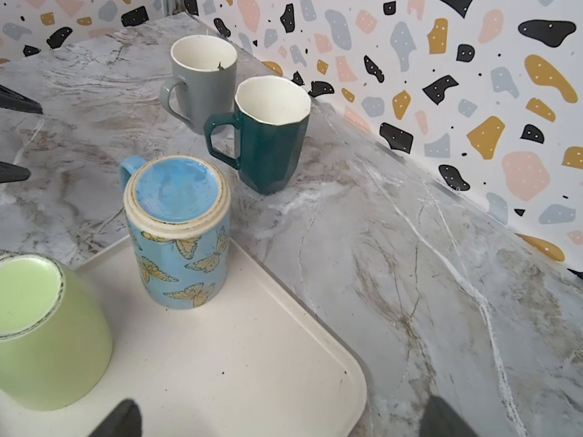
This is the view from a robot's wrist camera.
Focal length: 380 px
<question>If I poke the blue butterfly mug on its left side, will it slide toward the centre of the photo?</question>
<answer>Yes.</answer>
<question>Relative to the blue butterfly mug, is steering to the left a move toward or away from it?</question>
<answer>Toward.</answer>
